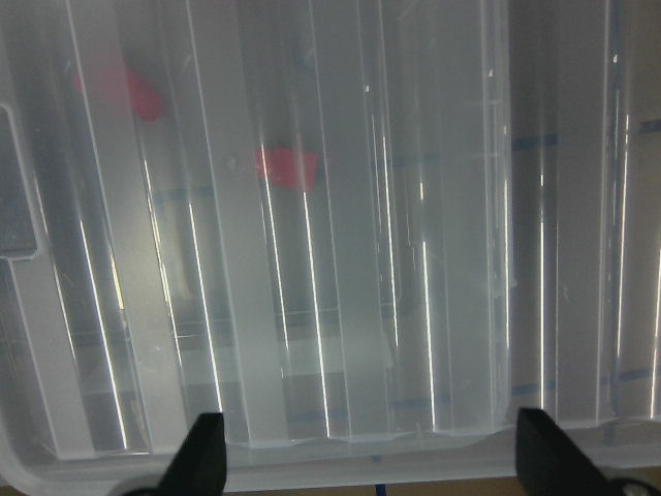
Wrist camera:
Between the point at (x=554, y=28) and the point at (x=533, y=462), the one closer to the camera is the point at (x=533, y=462).
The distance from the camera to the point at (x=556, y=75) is 41.2 centimeters.
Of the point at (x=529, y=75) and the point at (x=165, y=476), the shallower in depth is the point at (x=165, y=476).
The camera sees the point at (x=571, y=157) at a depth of 42.7 centimeters.
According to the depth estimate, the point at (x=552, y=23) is 40.3 centimeters from the camera.
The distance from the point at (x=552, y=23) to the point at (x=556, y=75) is 4.3 centimeters.
